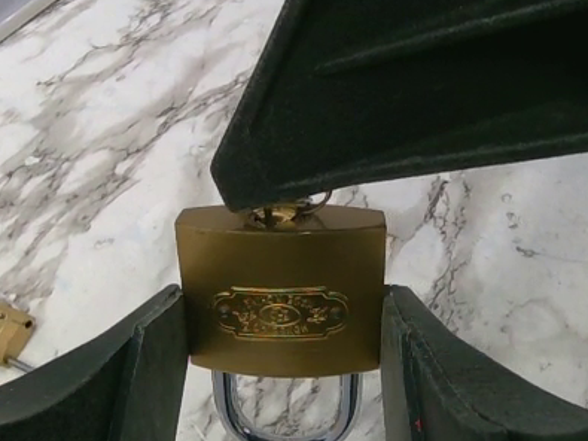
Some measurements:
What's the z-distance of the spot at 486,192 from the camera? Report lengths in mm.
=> Roughly 327 mm from the viewpoint.
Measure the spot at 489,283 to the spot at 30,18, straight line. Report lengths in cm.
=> Approximately 45.7 cm.
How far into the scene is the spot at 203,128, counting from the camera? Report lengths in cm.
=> Approximately 39.9 cm.
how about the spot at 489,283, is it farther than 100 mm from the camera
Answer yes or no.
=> yes
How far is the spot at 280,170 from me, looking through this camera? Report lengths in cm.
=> Around 12.0 cm.
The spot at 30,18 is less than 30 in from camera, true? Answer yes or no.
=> yes
